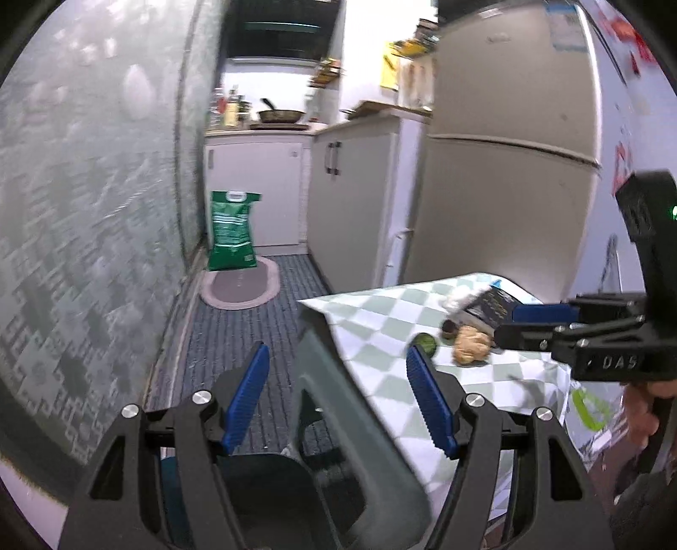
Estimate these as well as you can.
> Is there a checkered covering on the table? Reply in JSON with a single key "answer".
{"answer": "yes"}
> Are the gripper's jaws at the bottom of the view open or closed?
Wide open
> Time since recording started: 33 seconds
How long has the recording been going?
The recording has been going for 33 seconds.
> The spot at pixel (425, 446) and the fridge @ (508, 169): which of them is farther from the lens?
the fridge @ (508, 169)
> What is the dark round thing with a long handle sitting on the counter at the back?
It is a frying pan.
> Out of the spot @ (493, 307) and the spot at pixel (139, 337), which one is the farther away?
the spot at pixel (139, 337)
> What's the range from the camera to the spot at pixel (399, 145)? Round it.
about 55 cm
